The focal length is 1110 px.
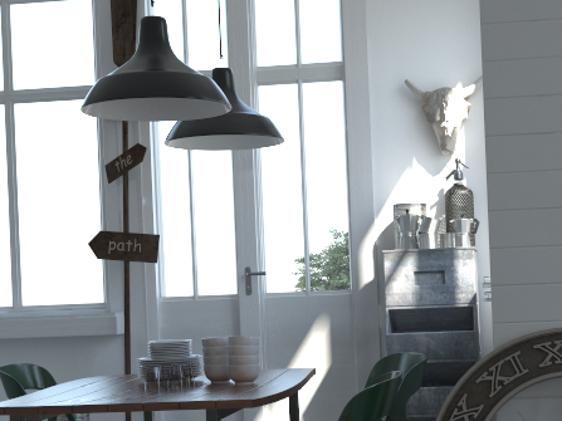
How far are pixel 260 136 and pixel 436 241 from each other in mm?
1165

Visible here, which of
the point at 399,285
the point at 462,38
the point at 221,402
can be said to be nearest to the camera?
the point at 221,402

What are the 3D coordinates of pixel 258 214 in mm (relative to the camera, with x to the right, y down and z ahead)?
(-138, 26, 6987)

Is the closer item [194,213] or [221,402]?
[221,402]

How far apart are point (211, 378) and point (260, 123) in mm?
1550

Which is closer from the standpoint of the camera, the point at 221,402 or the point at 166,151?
the point at 221,402

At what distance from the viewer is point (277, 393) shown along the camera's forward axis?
4.37m

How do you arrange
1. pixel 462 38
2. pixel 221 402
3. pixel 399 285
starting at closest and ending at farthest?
pixel 221 402 < pixel 399 285 < pixel 462 38

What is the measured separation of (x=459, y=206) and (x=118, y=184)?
2.17 metres

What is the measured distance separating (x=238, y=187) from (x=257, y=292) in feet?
2.16

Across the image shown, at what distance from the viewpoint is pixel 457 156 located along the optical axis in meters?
6.75

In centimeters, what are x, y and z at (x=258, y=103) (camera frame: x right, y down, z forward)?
(-14, -67, 707)

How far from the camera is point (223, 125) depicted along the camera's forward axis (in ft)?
19.1

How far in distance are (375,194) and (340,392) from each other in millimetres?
1247

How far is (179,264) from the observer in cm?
712

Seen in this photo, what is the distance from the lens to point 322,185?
22.9 feet

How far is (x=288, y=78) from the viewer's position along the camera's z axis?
7.03 meters

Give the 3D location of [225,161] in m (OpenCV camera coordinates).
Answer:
(-0.34, -0.30, 7.10)

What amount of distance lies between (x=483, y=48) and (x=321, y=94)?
2.64 metres

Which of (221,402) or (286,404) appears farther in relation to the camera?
(286,404)

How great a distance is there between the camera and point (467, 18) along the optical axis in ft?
22.3

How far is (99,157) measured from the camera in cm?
725

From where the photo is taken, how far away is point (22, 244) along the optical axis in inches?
289
